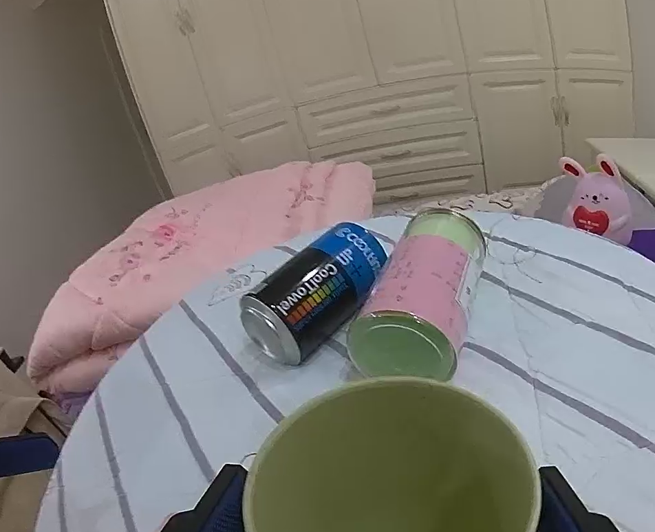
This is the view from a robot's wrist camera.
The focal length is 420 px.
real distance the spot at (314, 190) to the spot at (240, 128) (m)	0.87
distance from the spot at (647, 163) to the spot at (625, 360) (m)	1.27
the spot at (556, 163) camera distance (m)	1.75
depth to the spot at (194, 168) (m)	2.11
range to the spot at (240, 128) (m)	1.97
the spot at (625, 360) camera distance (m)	0.21
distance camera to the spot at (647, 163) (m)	1.07
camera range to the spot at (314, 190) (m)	1.33
